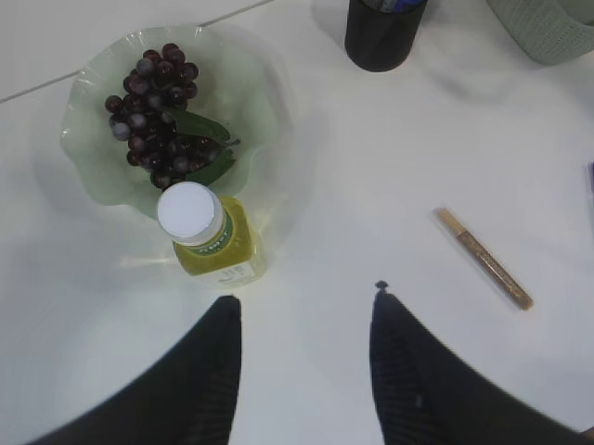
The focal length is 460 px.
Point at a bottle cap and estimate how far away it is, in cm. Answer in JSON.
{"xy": [190, 212], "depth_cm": 29.4}
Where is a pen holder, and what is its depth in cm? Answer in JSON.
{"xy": [380, 37], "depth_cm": 48.7}
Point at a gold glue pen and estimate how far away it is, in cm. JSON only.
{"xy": [458, 231], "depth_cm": 48.3}
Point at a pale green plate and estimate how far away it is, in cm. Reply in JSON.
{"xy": [234, 97], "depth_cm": 52.3}
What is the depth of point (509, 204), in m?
0.50
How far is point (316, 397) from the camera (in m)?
0.45
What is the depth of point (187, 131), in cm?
44.1
